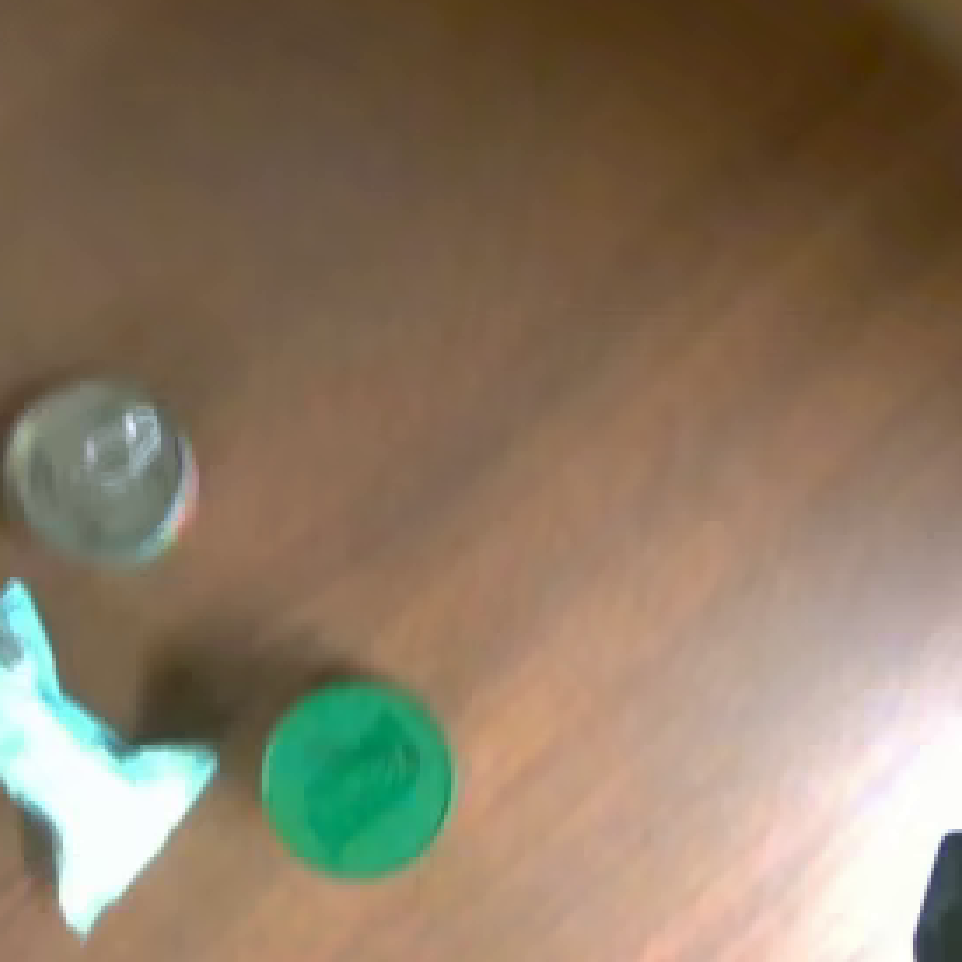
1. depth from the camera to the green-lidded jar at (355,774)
Somewhere near 39.0 cm.
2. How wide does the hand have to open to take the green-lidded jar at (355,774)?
Roughly 6.5 cm.
